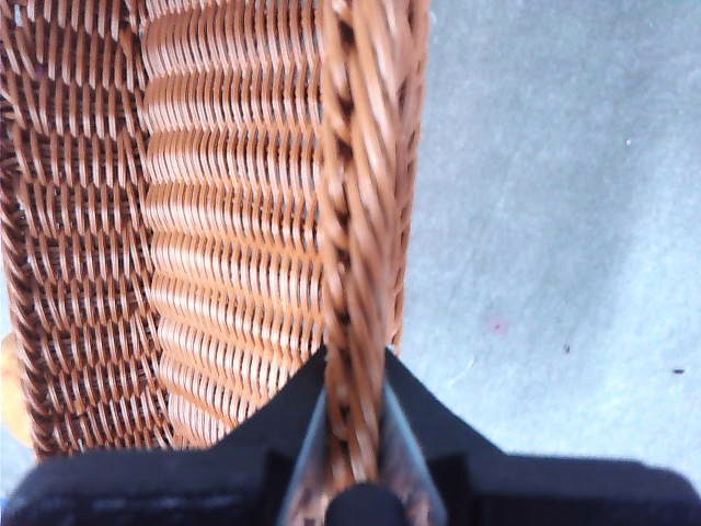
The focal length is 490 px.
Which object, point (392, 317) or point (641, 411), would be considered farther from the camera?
point (641, 411)

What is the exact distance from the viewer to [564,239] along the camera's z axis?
10.35 inches

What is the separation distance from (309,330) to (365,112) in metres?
0.104

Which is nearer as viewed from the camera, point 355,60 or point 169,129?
point 355,60

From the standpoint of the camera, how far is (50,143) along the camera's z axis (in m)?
0.223

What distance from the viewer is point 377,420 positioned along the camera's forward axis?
0.315ft

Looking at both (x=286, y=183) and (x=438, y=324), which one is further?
(x=438, y=324)

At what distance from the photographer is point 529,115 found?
263 mm

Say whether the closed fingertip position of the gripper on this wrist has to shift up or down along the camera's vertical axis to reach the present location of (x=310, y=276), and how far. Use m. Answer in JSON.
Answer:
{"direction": "up", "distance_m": 0.020}

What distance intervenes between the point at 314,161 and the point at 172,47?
10.3 cm

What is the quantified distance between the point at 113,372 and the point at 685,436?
290 mm

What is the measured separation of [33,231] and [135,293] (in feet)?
0.171

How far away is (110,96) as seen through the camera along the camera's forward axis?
0.237 meters

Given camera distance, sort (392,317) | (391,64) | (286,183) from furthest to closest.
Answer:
(286,183) > (392,317) > (391,64)

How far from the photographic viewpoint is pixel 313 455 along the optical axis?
7.9 centimetres

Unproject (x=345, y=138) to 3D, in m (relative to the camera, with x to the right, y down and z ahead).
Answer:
(-0.003, -0.025, 0.101)

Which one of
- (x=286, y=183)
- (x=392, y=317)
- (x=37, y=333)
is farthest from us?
(x=37, y=333)

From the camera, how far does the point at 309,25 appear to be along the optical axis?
0.170 meters

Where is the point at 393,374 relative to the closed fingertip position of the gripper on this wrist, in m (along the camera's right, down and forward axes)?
(0.008, -0.001, -0.024)

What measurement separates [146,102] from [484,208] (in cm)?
18.3

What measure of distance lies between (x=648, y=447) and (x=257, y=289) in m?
0.219

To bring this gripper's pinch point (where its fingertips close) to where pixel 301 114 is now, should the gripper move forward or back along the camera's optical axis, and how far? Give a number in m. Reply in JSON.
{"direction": "forward", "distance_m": 0.042}

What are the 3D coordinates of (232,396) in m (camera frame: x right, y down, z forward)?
(-0.055, 0.058, 0.215)

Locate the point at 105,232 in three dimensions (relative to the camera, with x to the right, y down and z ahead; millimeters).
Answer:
(-122, -14, 239)

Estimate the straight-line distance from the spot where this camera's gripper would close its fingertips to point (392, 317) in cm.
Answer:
1.4

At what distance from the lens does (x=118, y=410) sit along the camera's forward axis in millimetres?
247

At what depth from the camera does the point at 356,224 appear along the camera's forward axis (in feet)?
0.333
